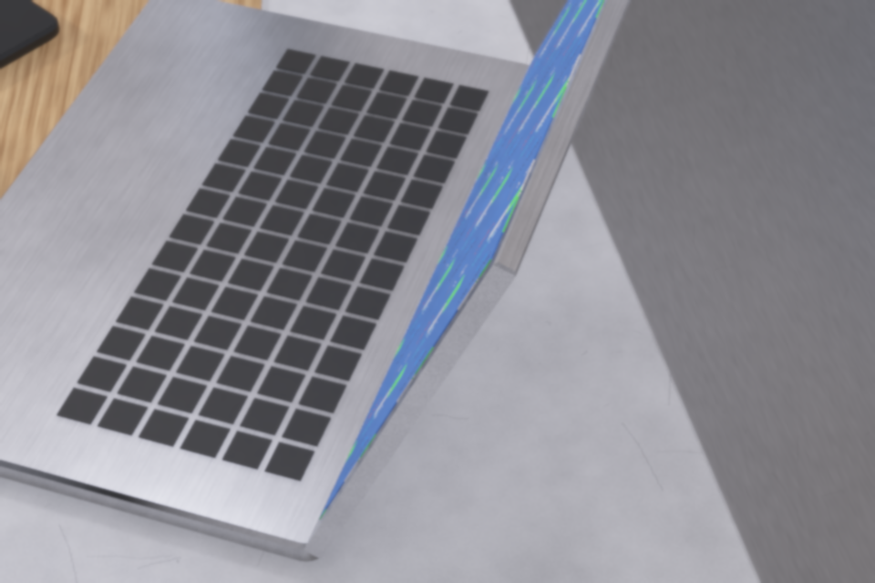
The distance from pixel (427, 484) to the laptop located at (267, 258) is fourteen centimetres.
The distance from pixel (374, 533) to pixel (438, 64) is twenty-nine centimetres.
The distance from pixel (714, 326) to pixel (167, 278) is one hundred nineteen centimetres.
The distance from pixel (530, 35) to pixel (363, 341) is one hundred fifty-five centimetres.
From the viewpoint of this photo, the laptop located at (267, 258) is seventy-eight centimetres away.
The distance between the lens and pixel (714, 326) is one hundred eighty-seven centimetres.
Between pixel (427, 484) and pixel (530, 35), the one lying at greater depth is pixel (530, 35).
Pixel (167, 278) lies at roughly seventy-seven centimetres from the camera.
